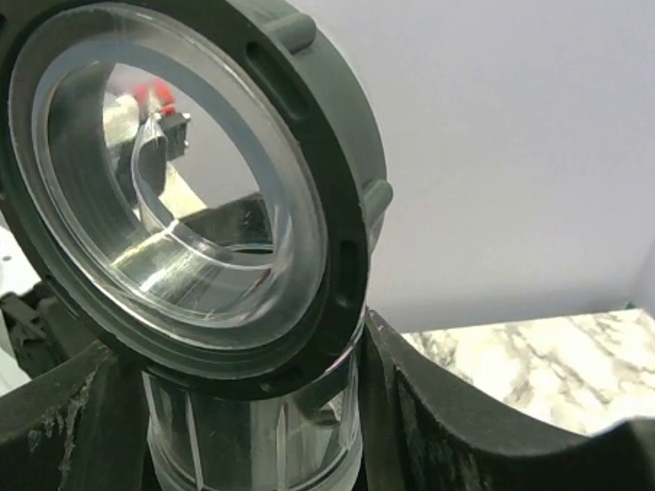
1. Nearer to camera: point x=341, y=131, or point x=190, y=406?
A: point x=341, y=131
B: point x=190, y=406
A
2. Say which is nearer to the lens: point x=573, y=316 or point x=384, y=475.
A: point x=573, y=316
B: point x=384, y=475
B
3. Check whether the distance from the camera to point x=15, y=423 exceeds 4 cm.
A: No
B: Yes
B
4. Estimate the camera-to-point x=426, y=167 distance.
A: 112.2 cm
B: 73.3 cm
B
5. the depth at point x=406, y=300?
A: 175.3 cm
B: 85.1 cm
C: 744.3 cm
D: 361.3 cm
B
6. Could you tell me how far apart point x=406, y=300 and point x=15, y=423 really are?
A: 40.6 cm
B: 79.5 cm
B
